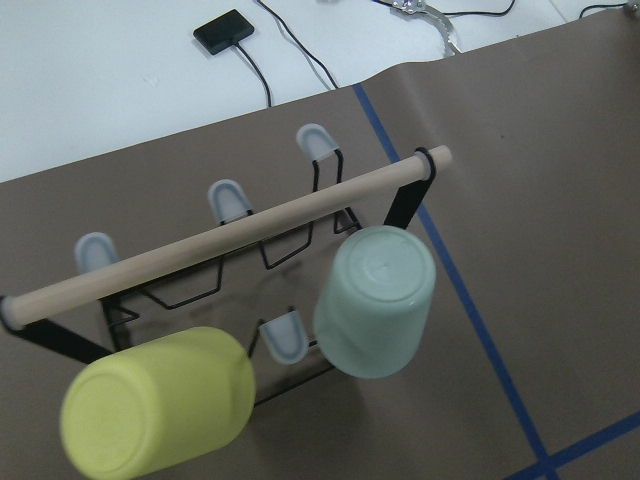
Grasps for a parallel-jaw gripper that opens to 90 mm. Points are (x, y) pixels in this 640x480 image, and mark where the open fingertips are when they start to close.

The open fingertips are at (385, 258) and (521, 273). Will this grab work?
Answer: No

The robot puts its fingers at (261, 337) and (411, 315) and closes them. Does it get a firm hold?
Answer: No

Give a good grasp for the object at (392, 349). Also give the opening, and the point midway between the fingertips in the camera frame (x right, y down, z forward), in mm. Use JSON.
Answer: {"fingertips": [[310, 266], [435, 342]], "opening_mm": 85, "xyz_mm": [30, 36, 272]}

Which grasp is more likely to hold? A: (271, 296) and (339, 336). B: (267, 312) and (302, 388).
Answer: B

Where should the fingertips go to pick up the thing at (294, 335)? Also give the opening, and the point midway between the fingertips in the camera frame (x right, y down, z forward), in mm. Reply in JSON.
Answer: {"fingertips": [[246, 352], [323, 343]], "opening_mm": 46, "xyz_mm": [-21, 64, 277]}

